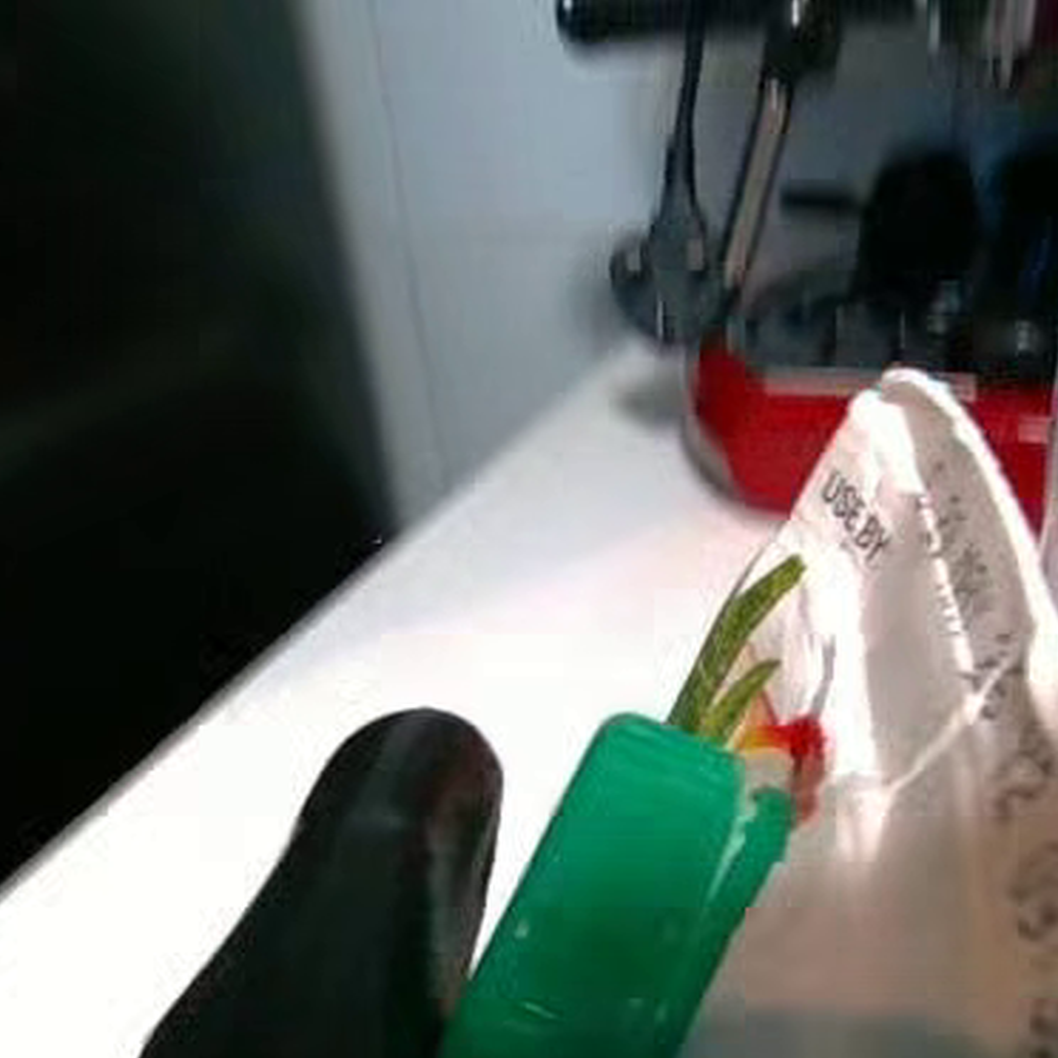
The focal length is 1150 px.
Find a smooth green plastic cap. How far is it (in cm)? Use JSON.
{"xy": [604, 954], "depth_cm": 7.8}
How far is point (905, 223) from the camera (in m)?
0.396
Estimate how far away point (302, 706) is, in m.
0.296
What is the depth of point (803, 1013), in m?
0.075
